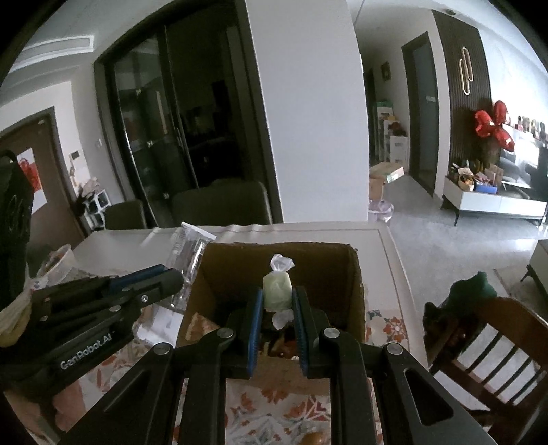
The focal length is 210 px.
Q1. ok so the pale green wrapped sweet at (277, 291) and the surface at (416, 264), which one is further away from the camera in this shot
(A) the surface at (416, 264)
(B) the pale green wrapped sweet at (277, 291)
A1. (A) the surface at (416, 264)

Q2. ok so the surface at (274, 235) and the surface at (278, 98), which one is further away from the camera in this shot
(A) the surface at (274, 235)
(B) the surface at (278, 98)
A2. (B) the surface at (278, 98)

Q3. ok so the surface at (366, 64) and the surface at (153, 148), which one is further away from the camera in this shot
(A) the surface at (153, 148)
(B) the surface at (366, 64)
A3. (B) the surface at (366, 64)

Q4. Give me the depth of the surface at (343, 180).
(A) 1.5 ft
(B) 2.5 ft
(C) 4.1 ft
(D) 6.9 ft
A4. (C) 4.1 ft

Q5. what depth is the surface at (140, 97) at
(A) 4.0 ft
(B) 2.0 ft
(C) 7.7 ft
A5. (A) 4.0 ft

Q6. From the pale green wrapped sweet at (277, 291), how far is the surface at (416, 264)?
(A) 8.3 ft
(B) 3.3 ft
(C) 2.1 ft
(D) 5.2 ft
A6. (D) 5.2 ft

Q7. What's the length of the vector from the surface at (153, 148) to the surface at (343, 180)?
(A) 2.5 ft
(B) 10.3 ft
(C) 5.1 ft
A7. (C) 5.1 ft

